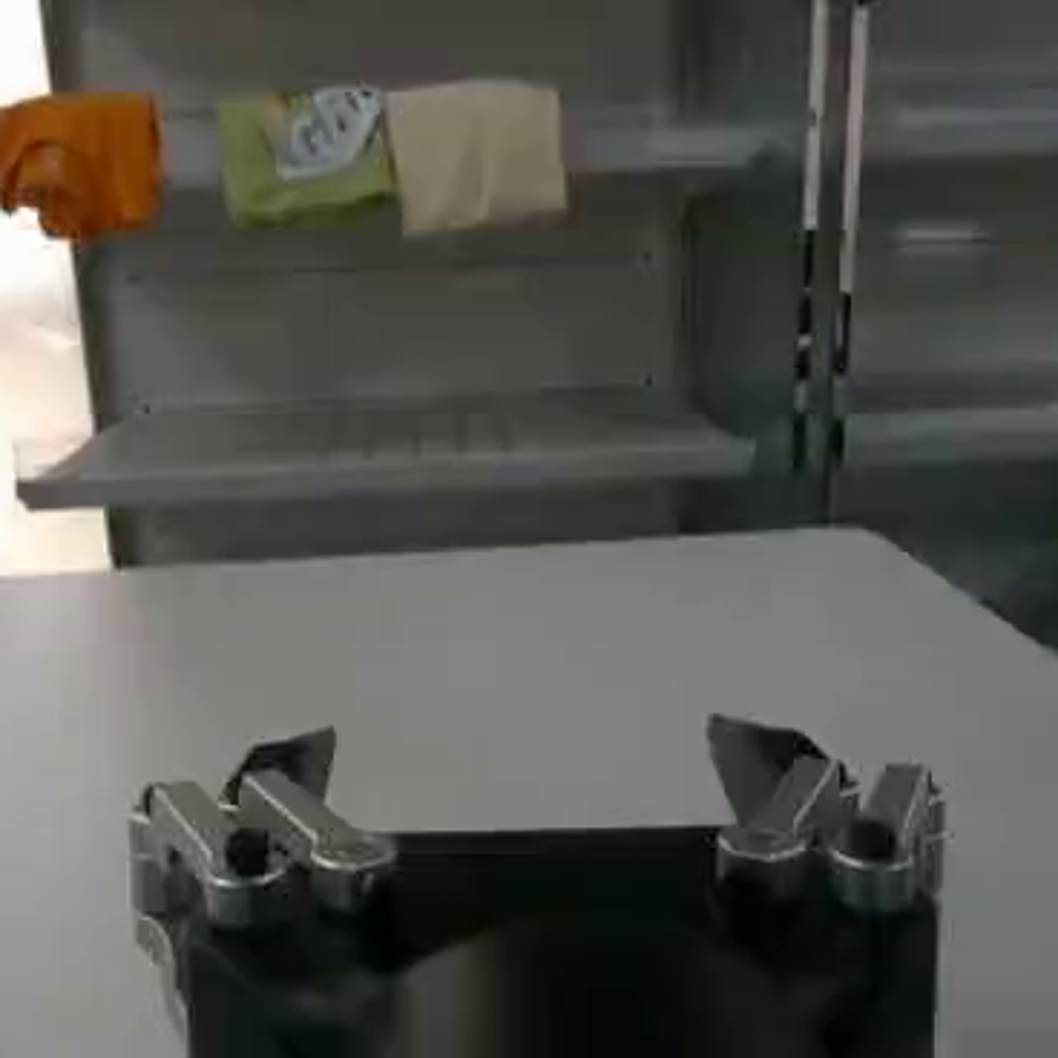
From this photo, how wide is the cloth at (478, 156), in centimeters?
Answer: 18.3
